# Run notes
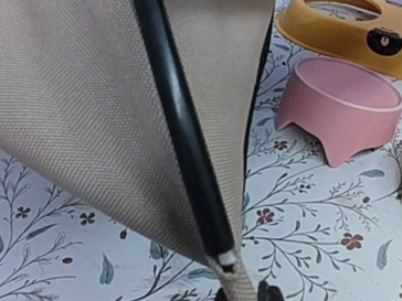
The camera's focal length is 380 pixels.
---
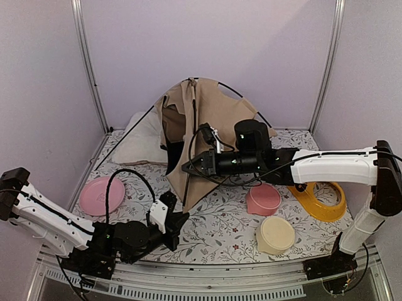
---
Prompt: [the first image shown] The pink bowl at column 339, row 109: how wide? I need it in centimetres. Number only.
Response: 11.5

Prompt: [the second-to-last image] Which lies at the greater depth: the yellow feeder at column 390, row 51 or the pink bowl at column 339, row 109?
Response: yellow feeder

